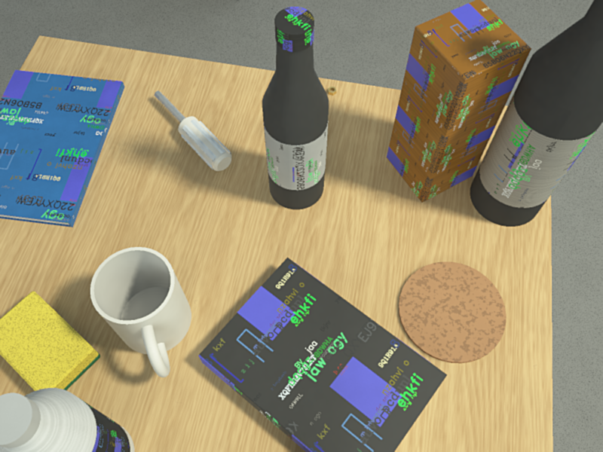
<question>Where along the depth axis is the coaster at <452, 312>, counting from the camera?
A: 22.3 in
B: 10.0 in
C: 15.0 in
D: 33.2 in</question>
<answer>A</answer>
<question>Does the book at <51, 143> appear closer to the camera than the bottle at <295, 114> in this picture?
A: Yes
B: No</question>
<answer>B</answer>
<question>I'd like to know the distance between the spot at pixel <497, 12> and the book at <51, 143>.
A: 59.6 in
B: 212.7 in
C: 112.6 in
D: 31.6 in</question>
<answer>A</answer>
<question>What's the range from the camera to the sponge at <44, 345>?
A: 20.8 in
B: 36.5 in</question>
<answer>A</answer>
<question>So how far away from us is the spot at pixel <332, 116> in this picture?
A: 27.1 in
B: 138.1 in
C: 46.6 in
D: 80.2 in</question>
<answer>A</answer>
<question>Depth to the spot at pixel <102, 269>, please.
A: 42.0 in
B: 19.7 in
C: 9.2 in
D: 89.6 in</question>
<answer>B</answer>
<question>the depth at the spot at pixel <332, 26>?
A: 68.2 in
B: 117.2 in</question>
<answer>A</answer>
